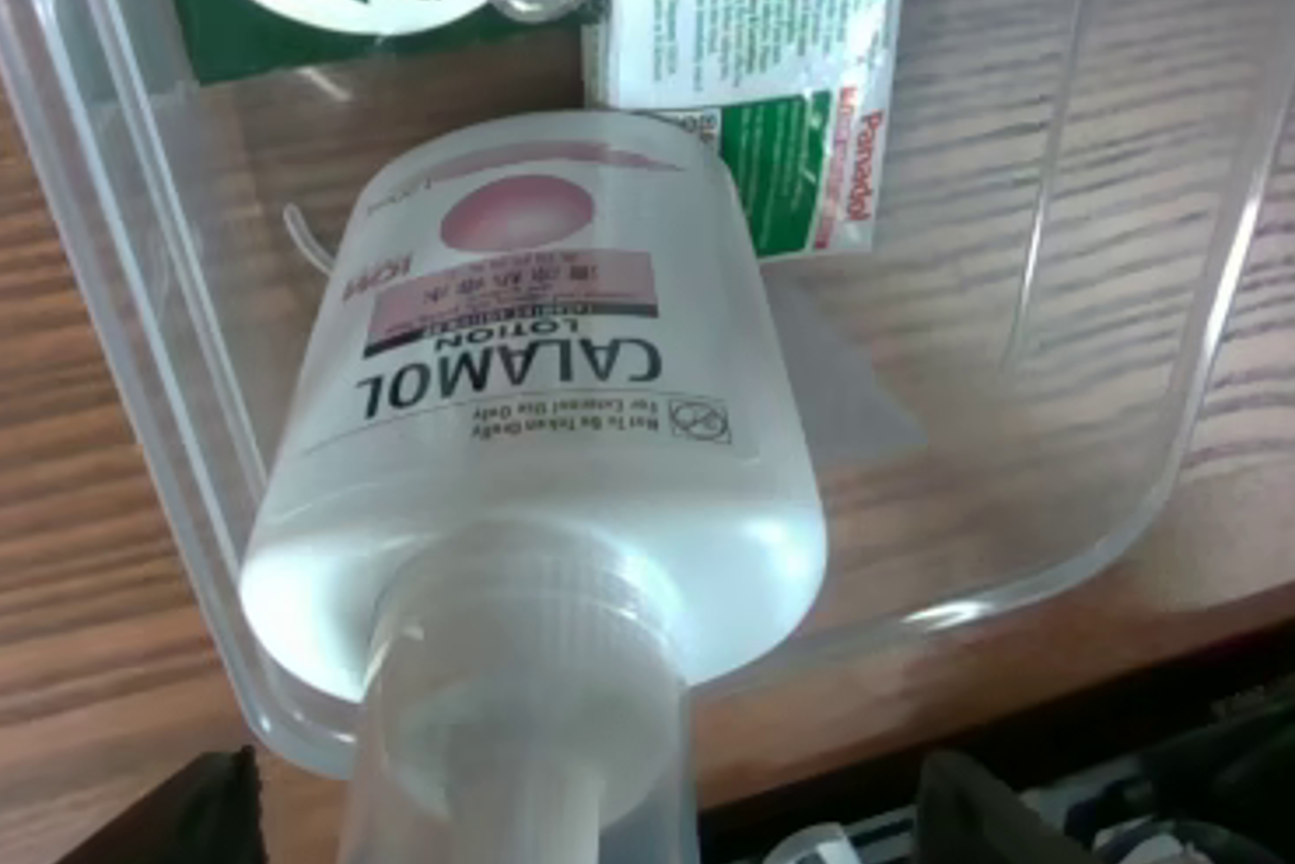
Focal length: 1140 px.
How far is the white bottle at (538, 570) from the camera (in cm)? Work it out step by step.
True span ≈ 6.0 cm
Edge pixels: (243, 570), (820, 570)
Span in the image = 820 - 243 = 577 px
Distance from the camera = focal length · true span / span in the image = 1140 · 6.0 / 577 = 11.9 cm
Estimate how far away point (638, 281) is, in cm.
13.8
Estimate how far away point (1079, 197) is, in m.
0.26
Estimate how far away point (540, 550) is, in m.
0.11
